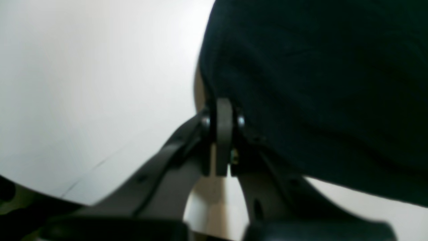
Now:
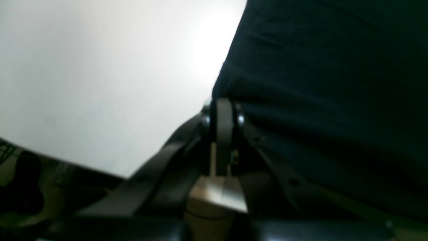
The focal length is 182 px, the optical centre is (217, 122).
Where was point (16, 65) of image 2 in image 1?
out of view
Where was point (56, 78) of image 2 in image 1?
out of view
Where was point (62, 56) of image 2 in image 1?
out of view
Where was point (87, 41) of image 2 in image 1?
out of view
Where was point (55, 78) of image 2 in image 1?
out of view
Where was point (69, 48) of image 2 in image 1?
out of view
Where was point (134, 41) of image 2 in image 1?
out of view
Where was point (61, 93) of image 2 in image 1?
out of view
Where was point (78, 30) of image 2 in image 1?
out of view
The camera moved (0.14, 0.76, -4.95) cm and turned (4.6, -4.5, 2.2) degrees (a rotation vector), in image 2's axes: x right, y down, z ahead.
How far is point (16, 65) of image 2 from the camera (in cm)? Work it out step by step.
Same point in image 1: out of view, so can't triangulate
Depth by eye: about 17.3 cm
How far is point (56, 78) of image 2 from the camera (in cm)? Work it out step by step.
Same point in image 1: out of view, so can't triangulate
Depth by eye: about 17.6 cm
